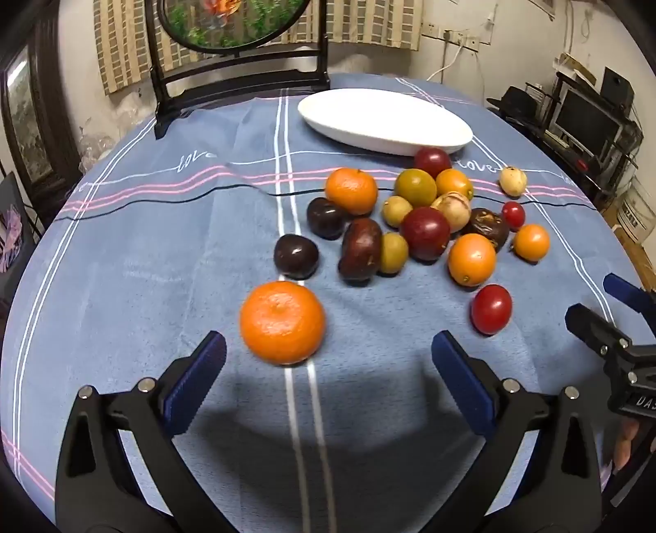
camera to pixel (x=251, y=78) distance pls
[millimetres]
392 mm, roughly.
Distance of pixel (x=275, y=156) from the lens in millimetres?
272 mm from the camera.
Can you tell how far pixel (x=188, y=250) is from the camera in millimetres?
184 mm or so.
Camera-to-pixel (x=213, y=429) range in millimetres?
Around 106 mm.
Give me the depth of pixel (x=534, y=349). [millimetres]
I'd say 130 mm.
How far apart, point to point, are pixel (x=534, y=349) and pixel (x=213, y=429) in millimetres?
Looks like 217 mm.
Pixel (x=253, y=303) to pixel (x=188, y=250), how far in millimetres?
Close to 104 mm.
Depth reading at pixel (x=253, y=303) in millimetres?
It's roughly 120 mm from the lens.
